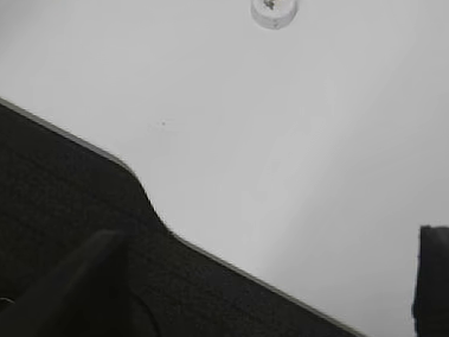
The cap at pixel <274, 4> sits 28.6 cm from the gripper's fingertips.
